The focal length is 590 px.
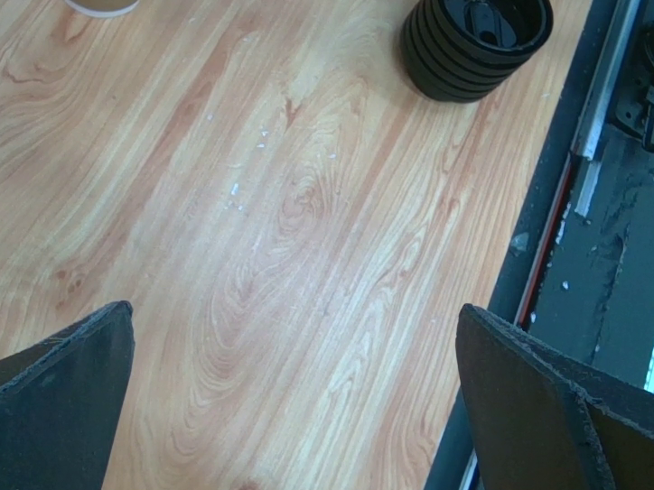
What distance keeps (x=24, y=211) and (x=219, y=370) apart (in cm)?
15.6

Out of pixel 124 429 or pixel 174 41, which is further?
pixel 174 41

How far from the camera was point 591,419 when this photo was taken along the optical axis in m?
0.084

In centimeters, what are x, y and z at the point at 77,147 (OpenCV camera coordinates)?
(-16.1, -6.3, 37.0)

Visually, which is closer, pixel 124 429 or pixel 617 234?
pixel 124 429

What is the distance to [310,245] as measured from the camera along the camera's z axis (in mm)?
415

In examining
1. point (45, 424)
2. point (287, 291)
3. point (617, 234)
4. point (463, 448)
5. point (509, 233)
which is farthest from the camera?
point (617, 234)

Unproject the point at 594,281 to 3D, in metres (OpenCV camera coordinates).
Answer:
(0.221, 0.030, 0.496)

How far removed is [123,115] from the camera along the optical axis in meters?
0.385

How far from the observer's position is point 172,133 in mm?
396

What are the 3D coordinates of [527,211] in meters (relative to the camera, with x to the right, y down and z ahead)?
(0.165, -0.028, 0.494)

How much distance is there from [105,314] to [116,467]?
0.822 ft

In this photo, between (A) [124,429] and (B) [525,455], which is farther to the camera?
(A) [124,429]

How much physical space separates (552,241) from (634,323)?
0.322 ft

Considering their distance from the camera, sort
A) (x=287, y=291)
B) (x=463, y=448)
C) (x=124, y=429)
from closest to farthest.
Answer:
(x=124, y=429), (x=287, y=291), (x=463, y=448)

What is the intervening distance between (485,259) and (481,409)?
34.9 centimetres

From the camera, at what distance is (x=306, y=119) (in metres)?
0.435

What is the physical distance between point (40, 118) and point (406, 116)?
267 mm

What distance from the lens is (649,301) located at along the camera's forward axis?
510 millimetres

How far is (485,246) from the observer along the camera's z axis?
1.540 ft

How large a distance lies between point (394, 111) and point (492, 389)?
36.7 centimetres

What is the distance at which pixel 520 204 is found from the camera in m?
0.491

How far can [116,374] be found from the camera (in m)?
0.133
